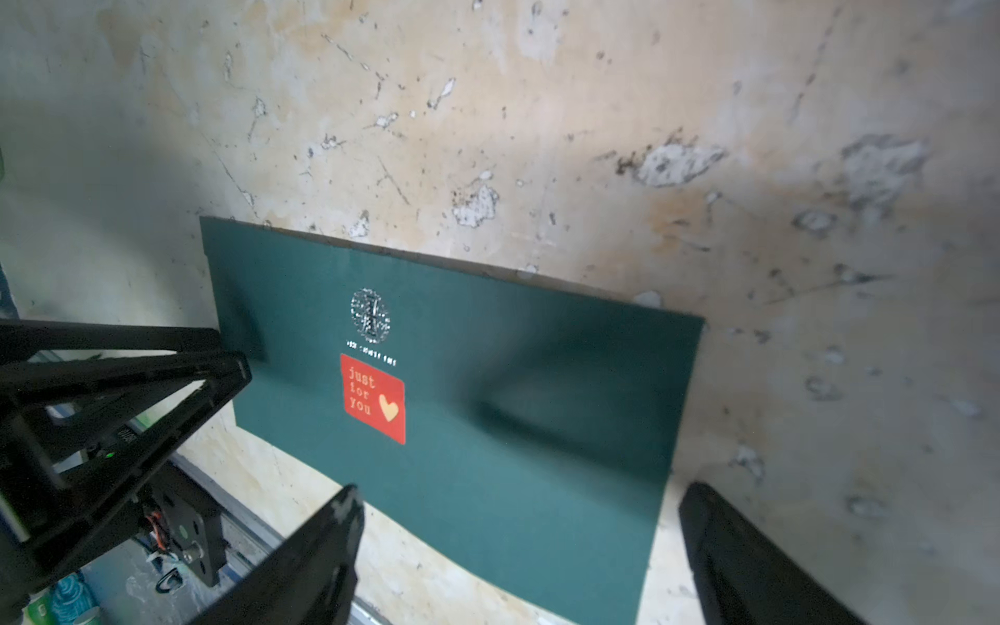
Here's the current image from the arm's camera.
How far do I shift left or right to line up with the dark green envelope?
Answer: Something like 9 mm to the right.
Is the gripper going to be short of the dark green envelope even after moving 50 mm in the direction it points?
Answer: No.
Up or down, in the image from the gripper's camera, to point the fingers at the dark green envelope?
Answer: Up, in the camera frame.
